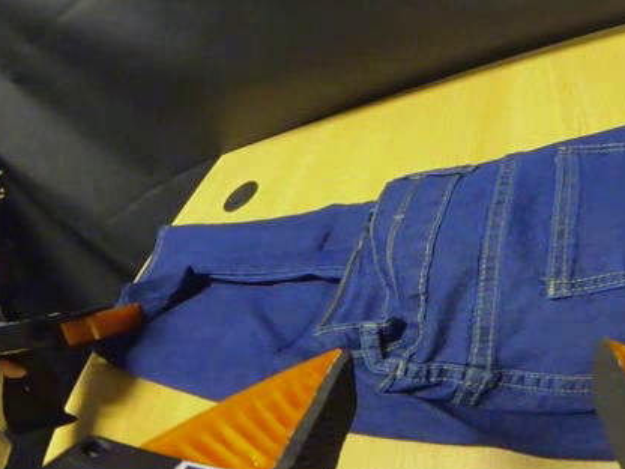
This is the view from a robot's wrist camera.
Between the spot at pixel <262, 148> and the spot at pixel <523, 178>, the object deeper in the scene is the spot at pixel <262, 148>.
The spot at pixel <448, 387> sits 22.2 centimetres from the camera.
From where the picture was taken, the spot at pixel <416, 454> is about 22.5 centimetres away.
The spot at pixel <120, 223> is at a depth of 85.8 centimetres.
